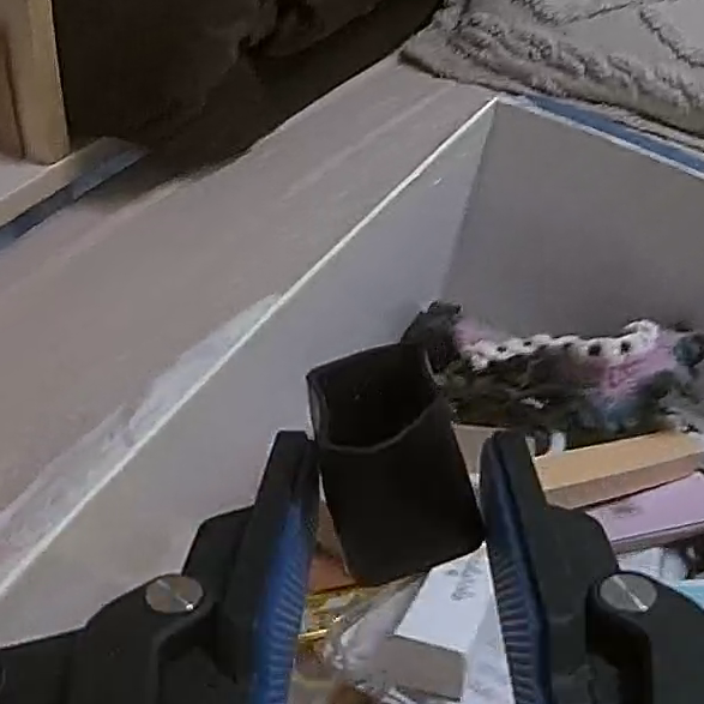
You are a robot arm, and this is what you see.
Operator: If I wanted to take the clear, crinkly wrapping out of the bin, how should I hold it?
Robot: Pinch it gently to avoid tearing
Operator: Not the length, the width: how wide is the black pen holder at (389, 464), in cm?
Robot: 2.1
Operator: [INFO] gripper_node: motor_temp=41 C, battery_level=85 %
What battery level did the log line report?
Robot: 85 %
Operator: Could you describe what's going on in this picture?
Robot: A gripper with two dark jaws is holding a black, open-topped container above a pale bin. The bin holds a jumble of items, including a white box, clear wrapping and something fuzzy and multicoloured. Outside it there's a pale surface, a textured beige fabric and some dark brown material.
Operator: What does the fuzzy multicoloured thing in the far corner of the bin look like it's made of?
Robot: It looks like it's made of knitted or crocheted yarn.
